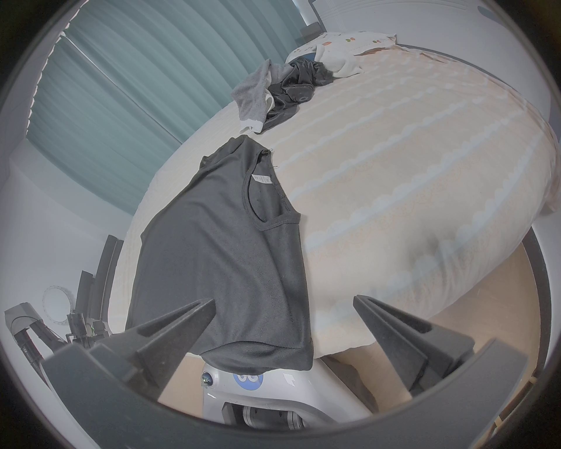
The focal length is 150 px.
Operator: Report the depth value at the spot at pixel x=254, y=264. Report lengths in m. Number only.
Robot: 0.186
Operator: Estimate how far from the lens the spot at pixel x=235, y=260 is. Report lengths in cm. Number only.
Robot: 20.4
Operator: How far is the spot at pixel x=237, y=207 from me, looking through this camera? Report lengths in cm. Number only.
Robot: 25.5
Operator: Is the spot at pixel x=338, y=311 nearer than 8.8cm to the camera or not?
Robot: no
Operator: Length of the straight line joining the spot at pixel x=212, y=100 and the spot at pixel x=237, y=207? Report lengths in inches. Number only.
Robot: 61.7
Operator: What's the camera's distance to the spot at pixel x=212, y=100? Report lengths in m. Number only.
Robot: 1.134
